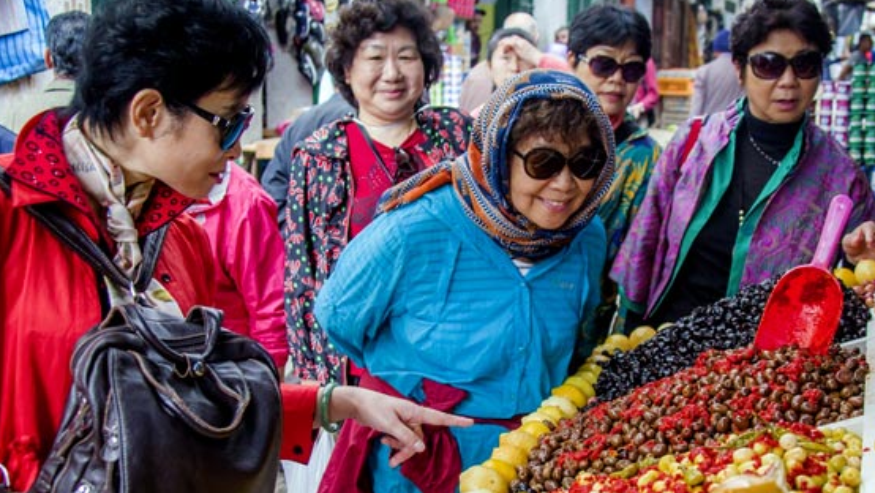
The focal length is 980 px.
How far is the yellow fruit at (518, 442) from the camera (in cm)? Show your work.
Edges: (501, 436), (537, 445)
Real size ≈ 9.6 cm
Size in the image = √((537 - 501)² + (445 - 436)²) = 37 px
Distance from the camera = focal length · real size / size in the image = 980 · 9.6 / 37 = 254.3 cm
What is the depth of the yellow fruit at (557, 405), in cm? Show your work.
Edges: (542, 403), (576, 413)
Real size ≈ 9.9 cm
Size in the image = √((576 - 542)² + (413 - 403)²) = 35 px
Distance from the camera = focal length · real size / size in the image = 980 · 9.9 / 35 = 277.2 cm
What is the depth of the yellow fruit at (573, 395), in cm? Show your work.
Edges: (552, 390), (587, 402)
Real size ≈ 10.6 cm
Size in the image = √((587 - 552)² + (402 - 390)²) = 37 px
Distance from the camera = focal length · real size / size in the image = 980 · 10.6 / 37 = 280.8 cm
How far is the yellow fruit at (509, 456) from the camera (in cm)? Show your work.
Edges: (494, 449), (526, 460)
Real size ≈ 8.8 cm
Size in the image = √((526 - 494)² + (460 - 449)²) = 34 px
Distance from the camera = focal length · real size / size in the image = 980 · 8.8 / 34 = 253.6 cm
